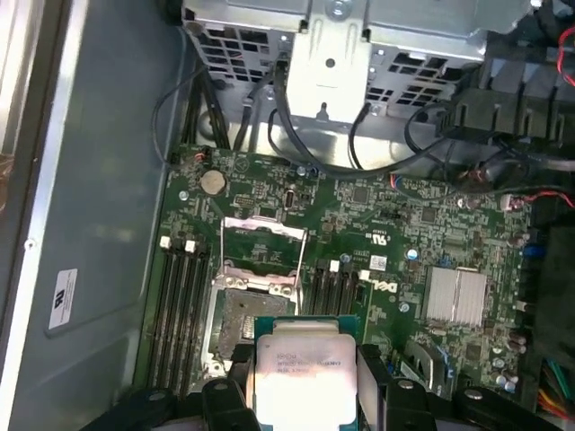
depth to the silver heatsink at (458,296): 0.28 metres.
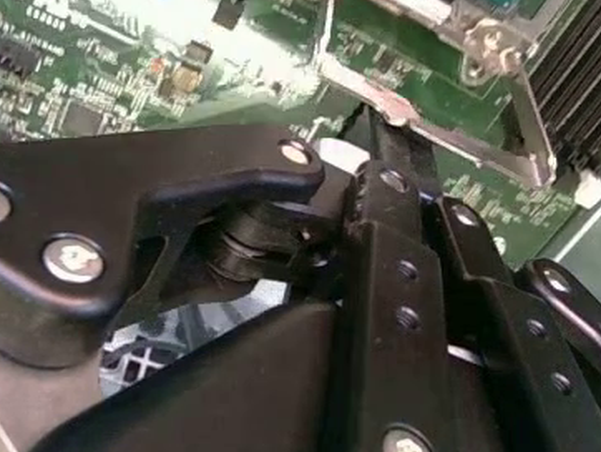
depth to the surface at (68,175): 0.08 metres.
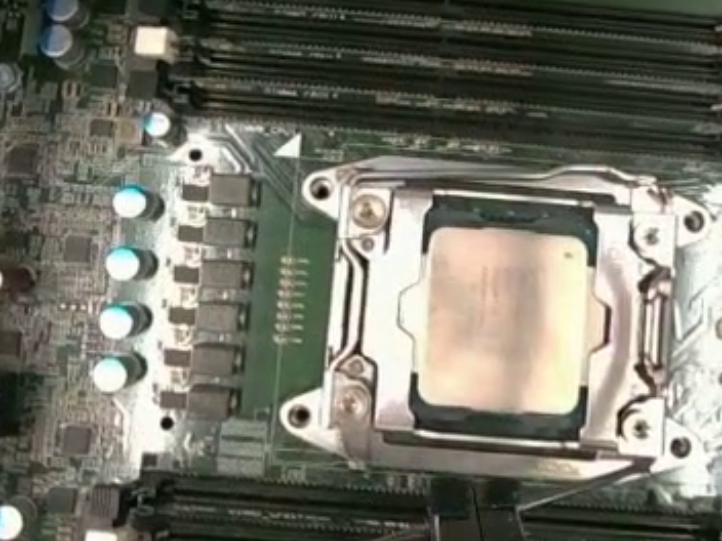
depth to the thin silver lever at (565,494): 0.20 metres.
